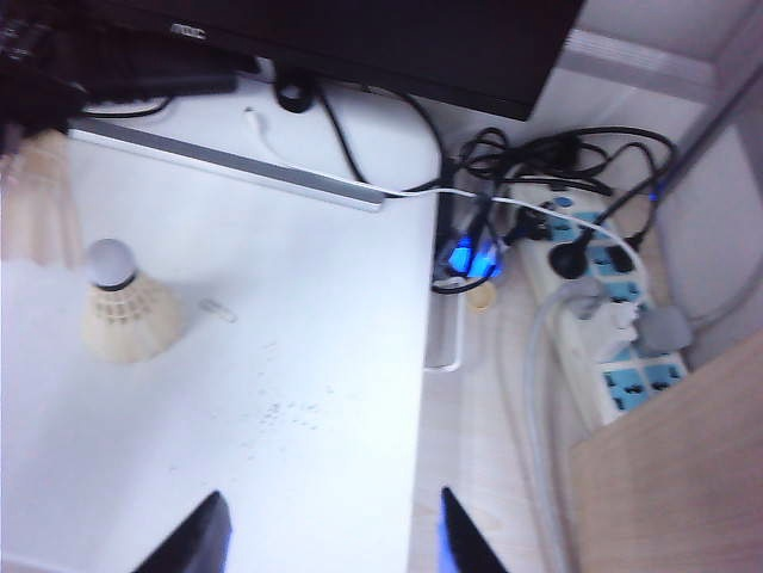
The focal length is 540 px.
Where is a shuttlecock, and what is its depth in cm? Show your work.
Pixel: (134, 319)
Endpoints: (89, 299), (178, 303)
Size in pixels = sqrt((178 - 89)^2 + (303 - 299)^2) = 89 px
Physical size: about 5.5 cm
Depth = focal length * physical size / size in pixels = 540 * 5.5 / 89 = 33.4 cm
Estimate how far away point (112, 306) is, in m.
0.32
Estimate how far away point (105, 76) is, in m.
0.46
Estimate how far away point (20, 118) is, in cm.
21.5
